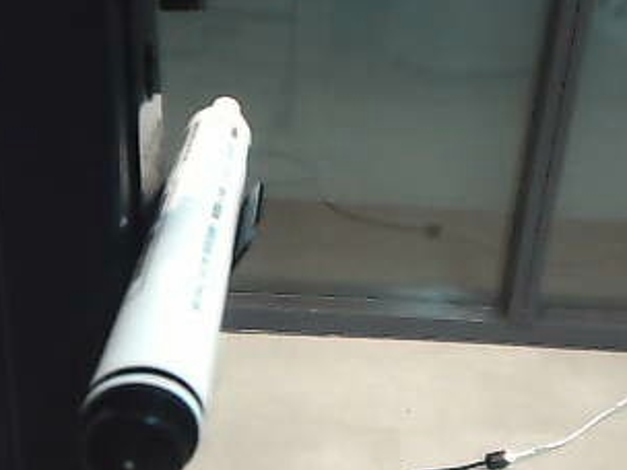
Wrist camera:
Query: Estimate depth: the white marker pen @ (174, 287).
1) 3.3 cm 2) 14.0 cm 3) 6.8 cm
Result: 2)
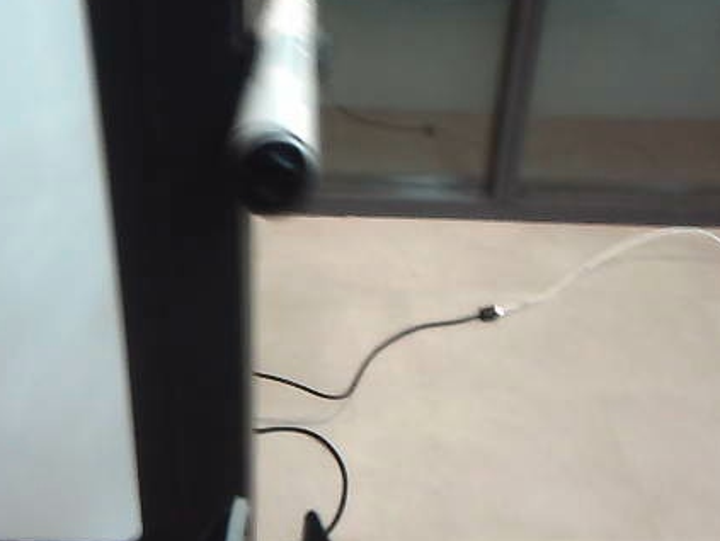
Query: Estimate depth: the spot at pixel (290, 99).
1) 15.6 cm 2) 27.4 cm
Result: 1)
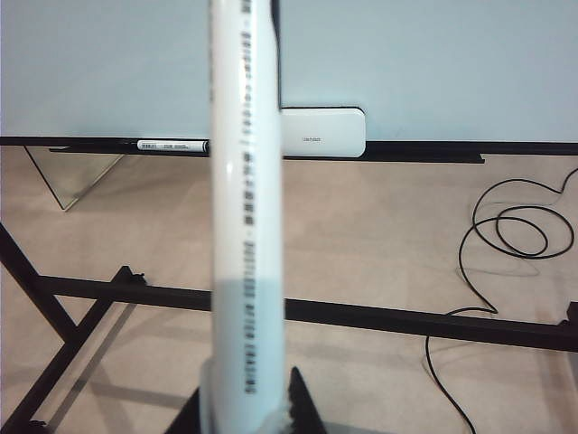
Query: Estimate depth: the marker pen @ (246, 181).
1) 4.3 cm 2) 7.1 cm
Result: 2)
